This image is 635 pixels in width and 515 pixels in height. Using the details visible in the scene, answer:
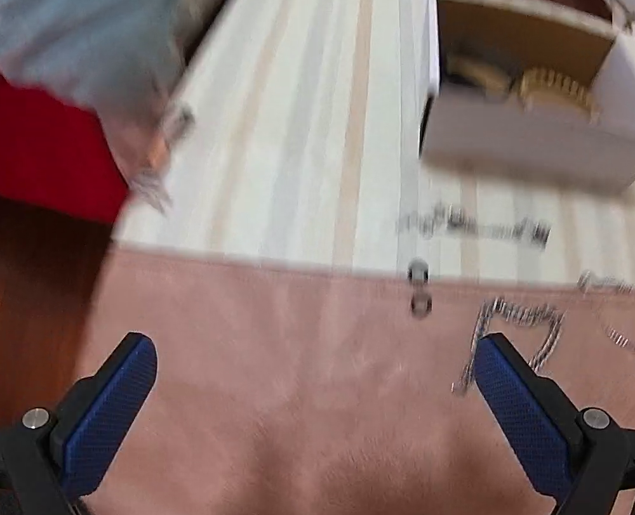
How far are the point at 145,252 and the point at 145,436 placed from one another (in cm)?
12.6

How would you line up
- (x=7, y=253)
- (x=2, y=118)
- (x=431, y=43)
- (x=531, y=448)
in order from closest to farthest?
(x=531, y=448), (x=431, y=43), (x=2, y=118), (x=7, y=253)

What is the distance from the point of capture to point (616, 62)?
9.00 inches

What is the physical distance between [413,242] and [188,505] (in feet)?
0.726

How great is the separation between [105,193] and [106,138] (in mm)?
127

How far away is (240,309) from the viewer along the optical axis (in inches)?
9.39

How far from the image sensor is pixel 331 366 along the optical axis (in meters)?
0.223

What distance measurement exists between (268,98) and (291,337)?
0.191 metres

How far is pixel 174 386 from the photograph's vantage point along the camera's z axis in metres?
0.223

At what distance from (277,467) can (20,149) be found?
0.530m

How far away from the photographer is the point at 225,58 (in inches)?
12.63

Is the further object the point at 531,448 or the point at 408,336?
the point at 408,336

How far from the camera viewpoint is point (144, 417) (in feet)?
0.710

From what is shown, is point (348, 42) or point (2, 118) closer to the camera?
point (348, 42)

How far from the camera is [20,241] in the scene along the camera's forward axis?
76.5 cm

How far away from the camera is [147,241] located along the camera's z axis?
26.0 cm

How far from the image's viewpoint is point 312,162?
0.272 meters

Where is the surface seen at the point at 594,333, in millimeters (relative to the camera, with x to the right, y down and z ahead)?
(186, 56, 212)

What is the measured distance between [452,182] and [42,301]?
851 mm

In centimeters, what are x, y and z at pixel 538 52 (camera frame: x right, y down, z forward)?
(19.4, -17.2, 26.4)

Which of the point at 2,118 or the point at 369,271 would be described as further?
the point at 2,118

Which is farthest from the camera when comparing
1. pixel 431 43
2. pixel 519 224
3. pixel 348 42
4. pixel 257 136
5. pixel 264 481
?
pixel 348 42

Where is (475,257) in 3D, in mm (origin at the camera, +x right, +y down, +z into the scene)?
(103, 2, 239)
